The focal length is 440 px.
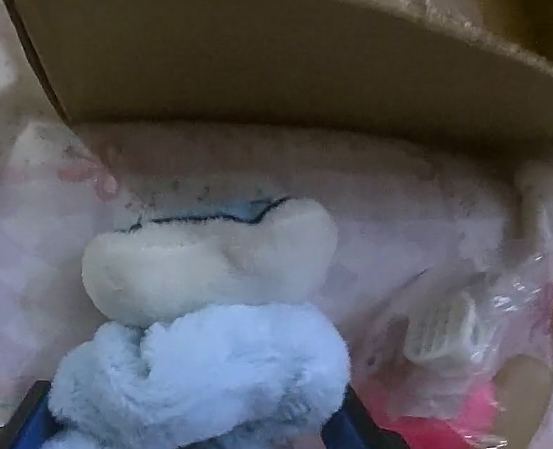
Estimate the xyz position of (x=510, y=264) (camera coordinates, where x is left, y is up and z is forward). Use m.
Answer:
(-0.108, -0.015, 0.178)

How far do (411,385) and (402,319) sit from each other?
0.02 metres

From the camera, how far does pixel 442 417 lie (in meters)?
0.11

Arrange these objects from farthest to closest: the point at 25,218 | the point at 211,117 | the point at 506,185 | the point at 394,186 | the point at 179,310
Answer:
1. the point at 506,185
2. the point at 394,186
3. the point at 211,117
4. the point at 25,218
5. the point at 179,310

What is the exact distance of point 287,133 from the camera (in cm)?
15.5

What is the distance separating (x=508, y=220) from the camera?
0.601 ft

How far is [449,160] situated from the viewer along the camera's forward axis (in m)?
0.18

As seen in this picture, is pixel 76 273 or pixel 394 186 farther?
pixel 394 186

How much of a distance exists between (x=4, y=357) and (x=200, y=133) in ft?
0.31

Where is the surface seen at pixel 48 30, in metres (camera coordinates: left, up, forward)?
(0.042, 0.039, 0.070)

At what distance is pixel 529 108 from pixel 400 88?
4.6 cm

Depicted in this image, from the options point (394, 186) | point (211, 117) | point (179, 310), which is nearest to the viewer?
point (179, 310)

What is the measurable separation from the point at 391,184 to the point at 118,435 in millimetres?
130

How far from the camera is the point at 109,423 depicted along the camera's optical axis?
0.258ft

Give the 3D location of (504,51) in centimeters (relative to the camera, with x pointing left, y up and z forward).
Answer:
(-5.2, 3.9, 8.2)

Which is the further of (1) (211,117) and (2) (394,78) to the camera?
(1) (211,117)

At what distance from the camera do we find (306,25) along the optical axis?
0.257 feet

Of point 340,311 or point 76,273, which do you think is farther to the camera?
point 340,311

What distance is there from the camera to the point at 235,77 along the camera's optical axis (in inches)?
4.21

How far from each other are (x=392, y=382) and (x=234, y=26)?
0.11 m

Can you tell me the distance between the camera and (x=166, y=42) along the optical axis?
3.30 inches

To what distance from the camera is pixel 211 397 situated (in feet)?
0.26

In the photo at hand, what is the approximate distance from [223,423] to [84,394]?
3.1cm
